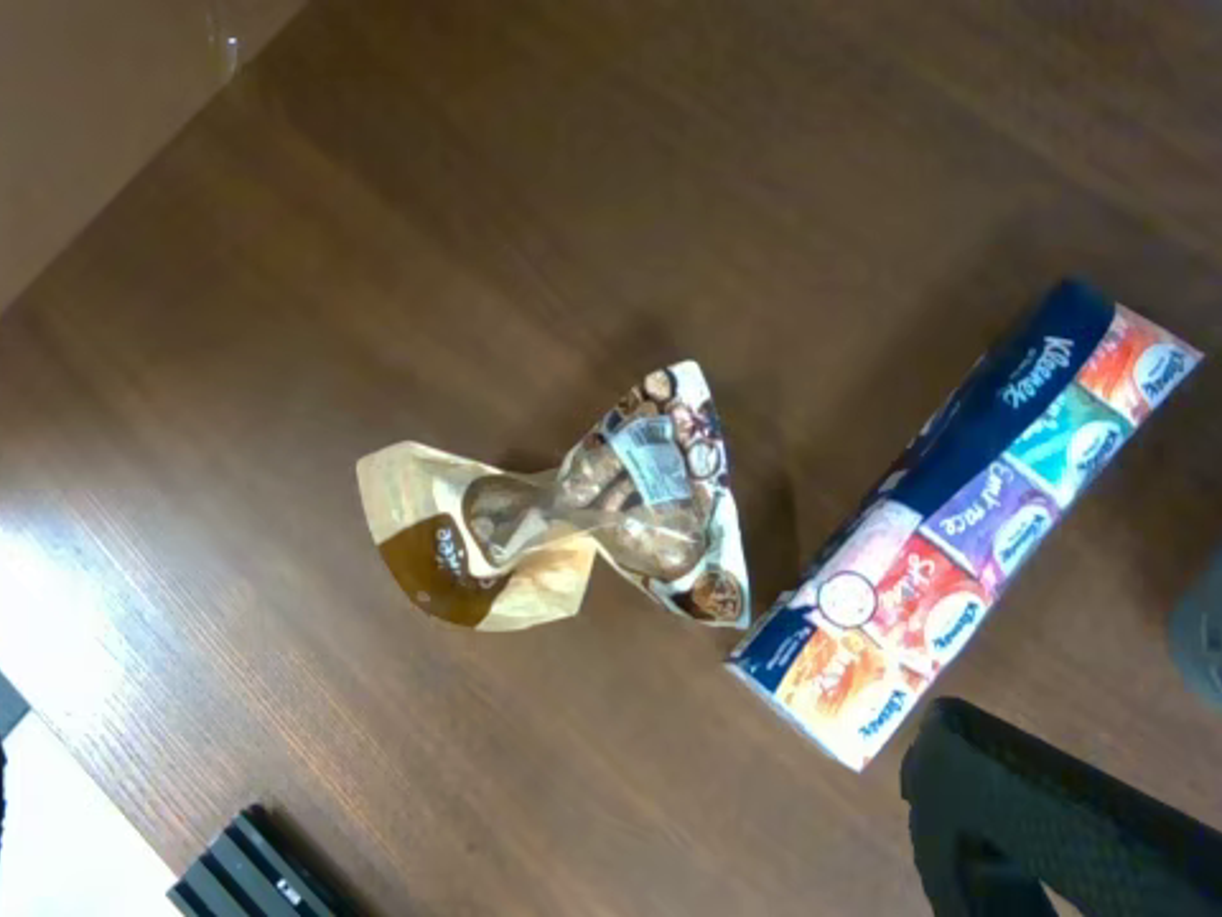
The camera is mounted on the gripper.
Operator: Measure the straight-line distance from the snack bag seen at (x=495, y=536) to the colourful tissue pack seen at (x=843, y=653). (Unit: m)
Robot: 0.180 m
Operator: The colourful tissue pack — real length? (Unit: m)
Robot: 0.261 m
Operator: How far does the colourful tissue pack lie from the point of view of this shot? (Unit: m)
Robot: 0.392 m
